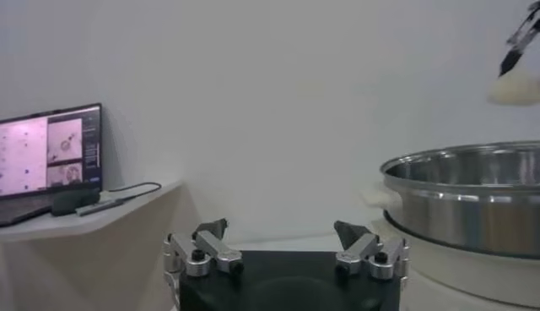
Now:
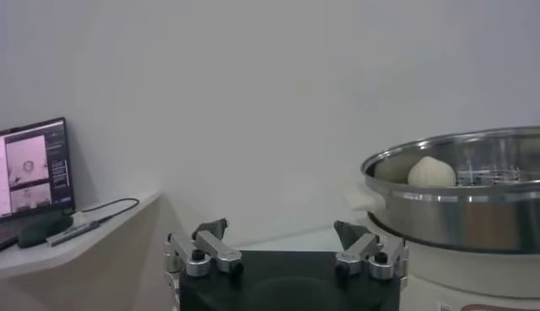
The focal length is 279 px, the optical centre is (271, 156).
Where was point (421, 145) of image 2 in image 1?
[445, 154]
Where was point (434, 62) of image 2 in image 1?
[464, 74]
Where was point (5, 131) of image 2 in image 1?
[48, 112]
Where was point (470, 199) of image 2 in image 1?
[492, 199]
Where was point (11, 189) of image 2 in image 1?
[48, 165]
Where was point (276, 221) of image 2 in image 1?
[291, 221]
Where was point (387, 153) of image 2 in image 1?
[408, 158]
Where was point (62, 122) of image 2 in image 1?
[99, 107]
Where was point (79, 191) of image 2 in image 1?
[108, 172]
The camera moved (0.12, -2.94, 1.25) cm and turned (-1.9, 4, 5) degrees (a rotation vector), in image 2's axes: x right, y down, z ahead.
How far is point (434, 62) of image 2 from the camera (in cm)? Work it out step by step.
In image 1: (464, 74)
Lens distortion: small
Corrected for the turn = (464, 74) rotated by (1.9, -4, -5) degrees = (431, 52)
Disparity in y = 52 - 62 = -10 px
Pixels from centre = 52 - 156 = -104 px
Depth = (focal length * move down - pixels from centre * move ahead) / disparity = (279 * (-2.94) - (-104) * 1.25) / (-10) = (-820.26 - (-130)) / (-10) = -690.26 / (-10) = 69.0 cm
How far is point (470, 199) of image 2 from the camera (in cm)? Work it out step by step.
In image 1: (492, 199)
Lens distortion: small
Corrected for the turn = (492, 199) rotated by (1.9, -4, -5) degrees = (464, 170)
Disparity in y = 170 - 199 = -29 px
Pixels from centre = 170 - 156 = 14 px
Depth = (focal length * move down - pixels from centre * move ahead) / disparity = (279 * (-2.94) - 14 * 1.25) / (-29) = (-820.26 - 17.5) / (-29) = -837.76 / (-29) = 28.9 cm
